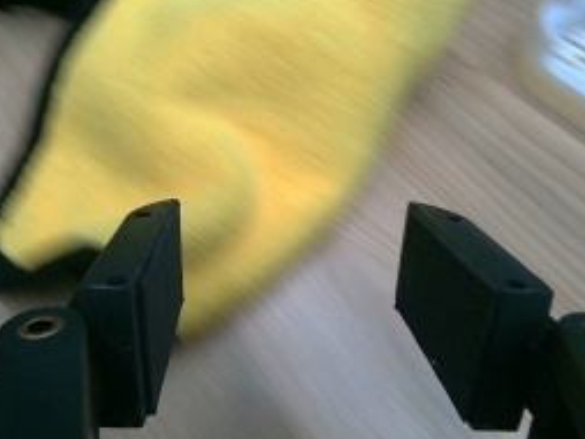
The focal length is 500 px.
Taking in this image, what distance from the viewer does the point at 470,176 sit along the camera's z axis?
204 mm

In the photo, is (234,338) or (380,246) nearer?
(234,338)

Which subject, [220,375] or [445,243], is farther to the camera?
[220,375]

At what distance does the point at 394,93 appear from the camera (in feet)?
0.575

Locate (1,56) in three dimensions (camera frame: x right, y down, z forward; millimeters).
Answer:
(-117, -65, 192)

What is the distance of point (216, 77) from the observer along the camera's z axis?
0.158 m

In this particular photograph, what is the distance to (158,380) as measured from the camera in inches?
3.18

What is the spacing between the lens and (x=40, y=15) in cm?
21.1

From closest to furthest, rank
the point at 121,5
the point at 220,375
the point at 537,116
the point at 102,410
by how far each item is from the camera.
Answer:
the point at 102,410 → the point at 220,375 → the point at 121,5 → the point at 537,116

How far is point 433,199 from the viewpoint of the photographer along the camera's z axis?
192 mm

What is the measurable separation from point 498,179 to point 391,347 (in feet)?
0.302

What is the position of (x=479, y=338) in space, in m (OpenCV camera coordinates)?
(0.029, 0.018, 0.080)

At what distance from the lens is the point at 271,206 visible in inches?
6.14

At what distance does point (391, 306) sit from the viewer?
0.530 feet

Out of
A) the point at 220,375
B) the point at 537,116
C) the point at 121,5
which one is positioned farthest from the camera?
the point at 537,116

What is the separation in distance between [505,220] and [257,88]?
104mm

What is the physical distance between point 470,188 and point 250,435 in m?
0.126

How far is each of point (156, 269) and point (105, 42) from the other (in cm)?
10.8

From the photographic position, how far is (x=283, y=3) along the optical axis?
0.538 feet

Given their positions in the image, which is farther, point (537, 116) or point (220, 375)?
point (537, 116)

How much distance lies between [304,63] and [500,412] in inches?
4.68

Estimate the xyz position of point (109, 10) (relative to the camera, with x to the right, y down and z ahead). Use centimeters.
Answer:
(-6.2, -7.1, 16.6)

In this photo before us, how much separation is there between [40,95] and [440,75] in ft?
0.573
